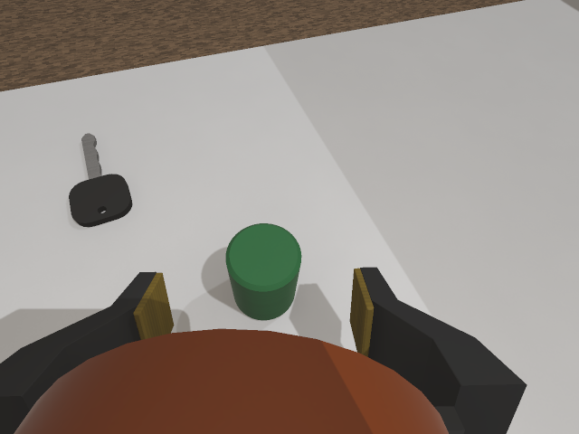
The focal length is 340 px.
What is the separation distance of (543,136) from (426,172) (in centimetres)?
8.6

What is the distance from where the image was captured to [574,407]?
0.127m

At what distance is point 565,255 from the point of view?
162mm

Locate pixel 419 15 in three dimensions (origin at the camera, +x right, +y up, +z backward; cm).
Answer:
(70.0, 108.6, -183.5)

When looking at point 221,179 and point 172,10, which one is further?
point 172,10

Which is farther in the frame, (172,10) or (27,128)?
(172,10)

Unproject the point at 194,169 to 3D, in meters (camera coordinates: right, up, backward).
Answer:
(-0.050, 0.025, -0.179)

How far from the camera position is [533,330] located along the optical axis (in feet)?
0.465

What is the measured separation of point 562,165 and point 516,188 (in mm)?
38

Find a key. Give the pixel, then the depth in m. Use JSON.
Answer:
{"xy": [98, 192], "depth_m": 0.163}

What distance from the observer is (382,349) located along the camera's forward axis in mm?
100

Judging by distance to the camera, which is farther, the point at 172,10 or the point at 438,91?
the point at 172,10

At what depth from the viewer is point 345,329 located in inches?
5.42

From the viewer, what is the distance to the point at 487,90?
0.230 meters

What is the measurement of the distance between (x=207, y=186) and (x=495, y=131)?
0.175 metres

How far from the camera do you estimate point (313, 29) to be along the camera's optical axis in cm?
170.2

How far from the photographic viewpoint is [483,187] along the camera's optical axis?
18.3 cm

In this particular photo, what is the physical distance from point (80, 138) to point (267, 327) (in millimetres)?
146

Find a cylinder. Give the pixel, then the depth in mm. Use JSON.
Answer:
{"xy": [263, 269], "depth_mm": 112}
